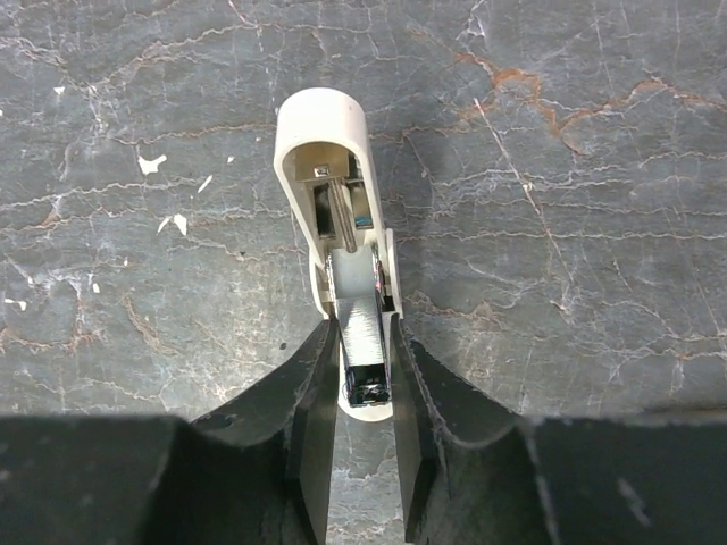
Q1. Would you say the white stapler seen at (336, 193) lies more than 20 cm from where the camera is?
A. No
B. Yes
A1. A. No

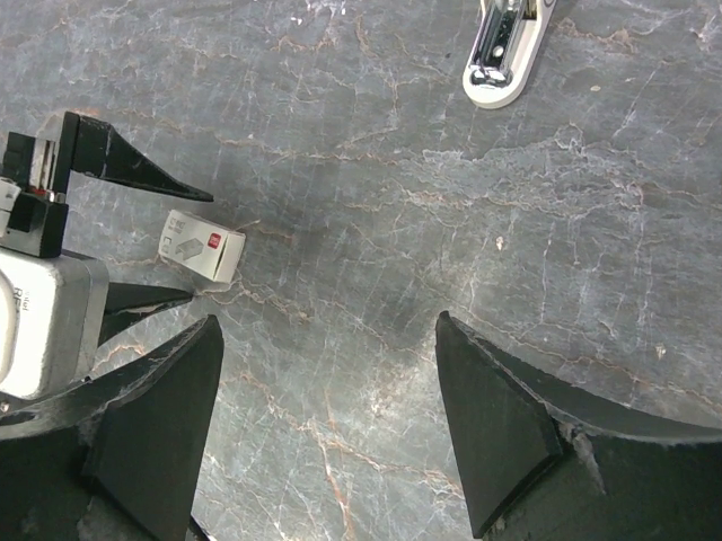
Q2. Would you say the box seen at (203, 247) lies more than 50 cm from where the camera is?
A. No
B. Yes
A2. A. No

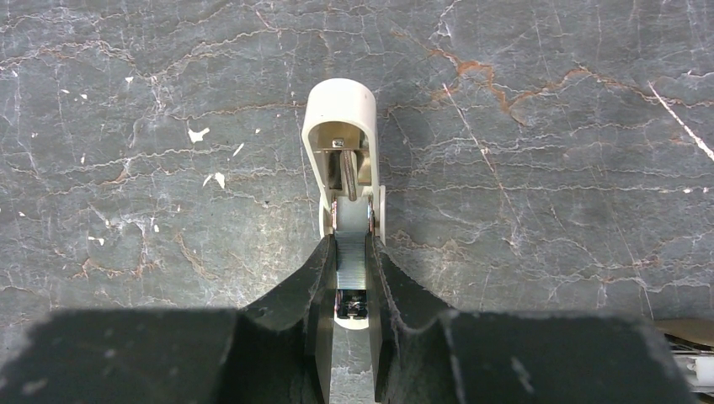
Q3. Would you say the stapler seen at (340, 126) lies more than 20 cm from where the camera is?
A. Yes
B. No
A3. B. No

